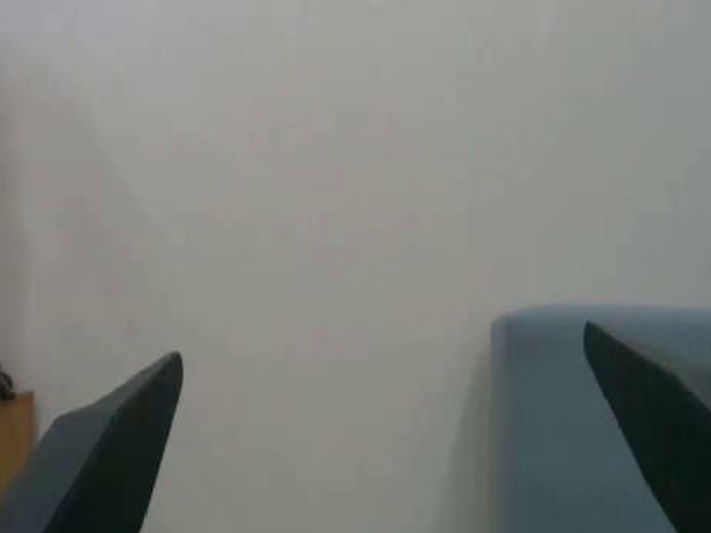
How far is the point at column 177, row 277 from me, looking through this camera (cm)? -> Roughly 91.8 centimetres from the viewpoint.
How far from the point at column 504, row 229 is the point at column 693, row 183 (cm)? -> Estimated: 31.8 centimetres.
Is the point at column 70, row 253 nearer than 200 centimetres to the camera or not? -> yes
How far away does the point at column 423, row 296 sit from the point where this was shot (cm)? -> Maybe 88.3 centimetres.
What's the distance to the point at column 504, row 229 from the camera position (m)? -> Around 0.879 metres.
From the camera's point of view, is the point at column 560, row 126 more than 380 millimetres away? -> yes
